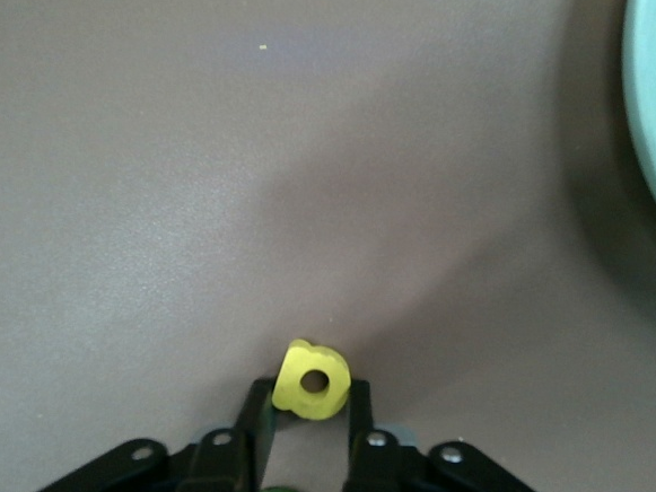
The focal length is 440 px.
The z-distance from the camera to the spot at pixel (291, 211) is 15.3 cm.
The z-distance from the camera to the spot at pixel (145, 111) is 15.2 cm.
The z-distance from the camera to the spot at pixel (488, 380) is 15.5 cm.
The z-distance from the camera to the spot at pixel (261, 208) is 15.3 cm.
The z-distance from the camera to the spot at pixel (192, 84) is 15.0 cm.
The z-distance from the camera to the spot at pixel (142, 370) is 16.1 cm.
